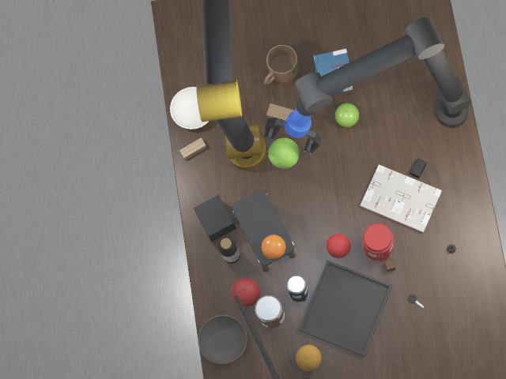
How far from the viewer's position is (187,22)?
4.104 m

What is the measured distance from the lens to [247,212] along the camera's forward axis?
12.482ft

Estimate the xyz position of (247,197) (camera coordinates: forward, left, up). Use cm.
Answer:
(381.8, 1.7, -2.1)

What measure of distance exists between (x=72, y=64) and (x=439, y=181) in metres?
1.665

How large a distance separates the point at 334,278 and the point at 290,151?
1.465 feet

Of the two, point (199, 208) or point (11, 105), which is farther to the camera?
point (11, 105)

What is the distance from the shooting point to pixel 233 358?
3.791m

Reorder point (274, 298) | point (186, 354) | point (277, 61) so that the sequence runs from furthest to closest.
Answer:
point (186, 354) → point (277, 61) → point (274, 298)

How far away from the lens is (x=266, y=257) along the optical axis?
3.736 metres

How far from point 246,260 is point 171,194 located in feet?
3.169

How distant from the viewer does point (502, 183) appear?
15.375 ft

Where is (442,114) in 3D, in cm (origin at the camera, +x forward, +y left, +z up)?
(390.9, -54.4, 21.5)

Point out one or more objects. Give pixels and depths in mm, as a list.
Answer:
- block (193, 148): 3967 mm
- can (269, 311): 3726 mm

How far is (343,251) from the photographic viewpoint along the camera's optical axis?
3.808m

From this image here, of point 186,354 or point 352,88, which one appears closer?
point 352,88

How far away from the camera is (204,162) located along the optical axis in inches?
156.63

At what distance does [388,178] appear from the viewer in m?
3.896

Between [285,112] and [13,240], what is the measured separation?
4.480 ft
